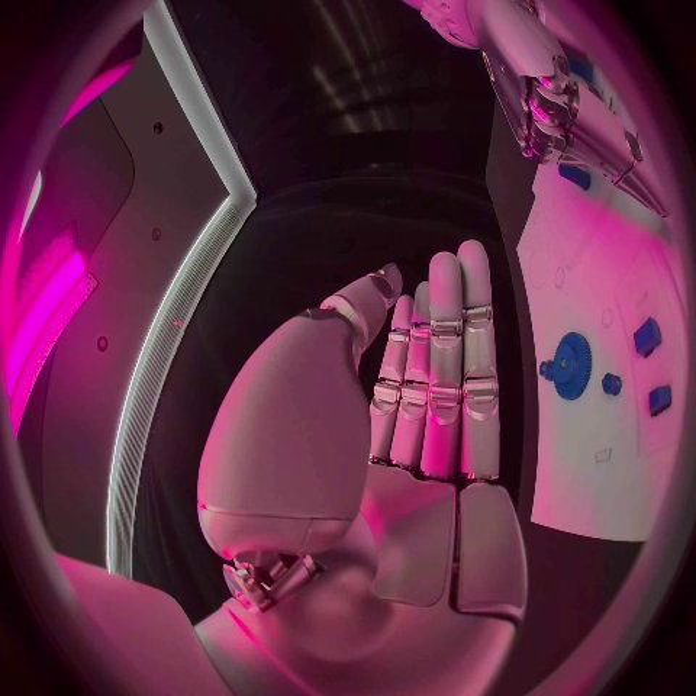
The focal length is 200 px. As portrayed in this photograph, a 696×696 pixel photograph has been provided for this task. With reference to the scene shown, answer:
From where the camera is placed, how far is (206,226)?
122.9 cm

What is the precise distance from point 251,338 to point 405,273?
67.7cm

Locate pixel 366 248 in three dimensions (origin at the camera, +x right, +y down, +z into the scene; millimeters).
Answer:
(62, -319, 752)

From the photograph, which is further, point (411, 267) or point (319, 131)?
point (319, 131)

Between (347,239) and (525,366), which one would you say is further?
(347,239)

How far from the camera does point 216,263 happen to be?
1.254 metres

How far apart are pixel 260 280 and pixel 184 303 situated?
0.709 meters

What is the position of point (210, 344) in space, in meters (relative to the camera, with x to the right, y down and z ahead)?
(-0.771, -0.016, 0.931)

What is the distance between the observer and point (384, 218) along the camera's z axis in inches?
30.73

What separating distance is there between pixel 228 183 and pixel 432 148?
61.72 inches

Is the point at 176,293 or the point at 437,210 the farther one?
the point at 176,293

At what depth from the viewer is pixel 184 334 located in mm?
1104

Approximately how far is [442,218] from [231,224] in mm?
1555

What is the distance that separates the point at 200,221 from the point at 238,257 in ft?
1.838

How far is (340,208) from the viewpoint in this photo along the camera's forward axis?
3.022ft

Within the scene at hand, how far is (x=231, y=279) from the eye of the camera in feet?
3.555

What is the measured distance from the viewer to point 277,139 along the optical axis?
1054 millimetres

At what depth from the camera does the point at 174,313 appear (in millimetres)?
1038

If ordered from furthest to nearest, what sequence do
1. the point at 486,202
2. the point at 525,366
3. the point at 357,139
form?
the point at 357,139, the point at 486,202, the point at 525,366

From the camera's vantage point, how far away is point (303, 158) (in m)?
1.104

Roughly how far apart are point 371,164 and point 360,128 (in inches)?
7.36

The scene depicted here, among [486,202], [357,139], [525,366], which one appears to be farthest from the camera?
[357,139]

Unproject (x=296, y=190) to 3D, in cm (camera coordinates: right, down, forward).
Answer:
(-38.2, -89.0, 119.7)
